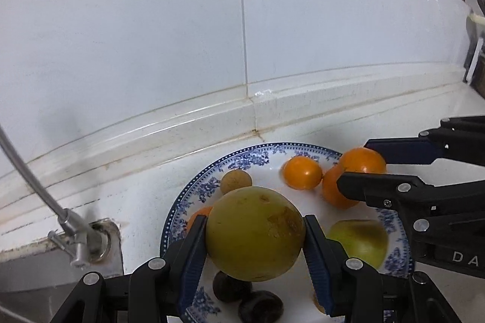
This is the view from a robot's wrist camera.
### To head to the large yellow-green fruit at (256, 230), should the orange at (302, 174) move down or up in the image?
down

### Is the orange at (302, 174) supposed to come closer to the camera or go farther from the camera to get to the large yellow-green fruit at (256, 230)?
closer

### Estimate the width of the orange at (302, 174): is it below 7 centimeters?
yes

